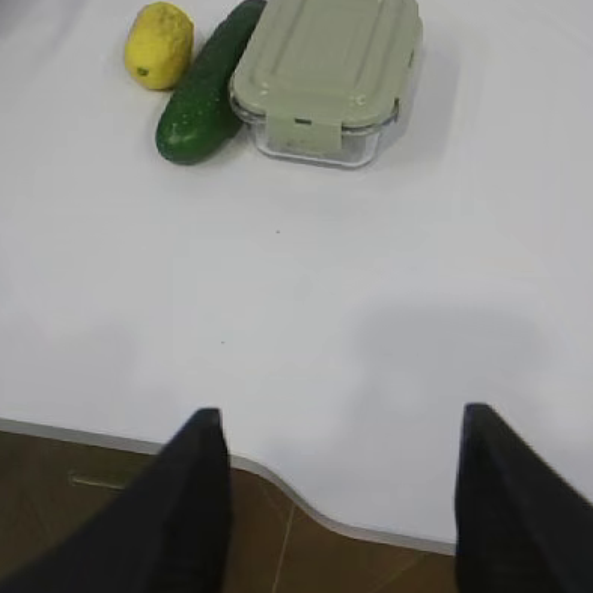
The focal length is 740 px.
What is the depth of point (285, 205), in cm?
46.4
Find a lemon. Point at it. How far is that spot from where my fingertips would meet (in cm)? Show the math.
Where the fingertips would meet: pixel (337, 457), depth ≈ 12.1 cm
Lemon: pixel (157, 44), depth ≈ 49.8 cm
Forward = object depth - fingertip depth = 49.8 - 12.1 = 37.7 cm
Right of the fingertips ≈ -12.5 cm
Down from the fingertips ≈ -19.8 cm
Total distance = √(forward² + right² + down²) = √(37.7² + (-12.5)² + (-19.8)²) = 44.4 cm
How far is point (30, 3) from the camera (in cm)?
58.6
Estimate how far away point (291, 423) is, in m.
0.378
